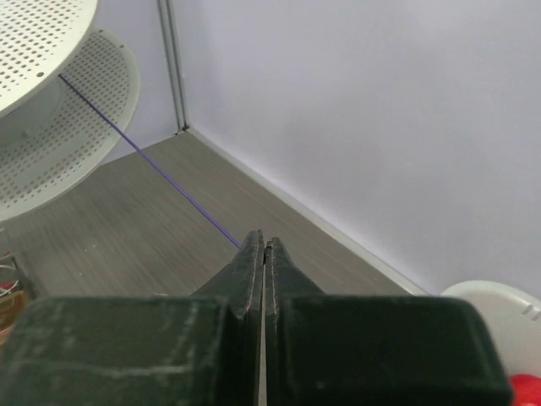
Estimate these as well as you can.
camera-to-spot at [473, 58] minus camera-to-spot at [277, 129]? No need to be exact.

approximately -32 cm

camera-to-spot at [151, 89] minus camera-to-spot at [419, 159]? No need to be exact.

approximately 38 cm

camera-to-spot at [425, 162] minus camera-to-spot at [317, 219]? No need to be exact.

approximately -22 cm

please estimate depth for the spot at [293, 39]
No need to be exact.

approximately 58 cm

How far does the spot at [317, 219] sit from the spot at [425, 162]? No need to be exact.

approximately 28 cm

